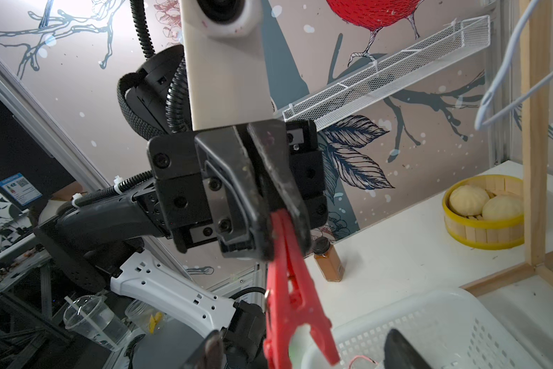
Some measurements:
Aim at the red clothespin image vertical direction ... Up
viewer distance to the red clothespin ... 7.8 cm
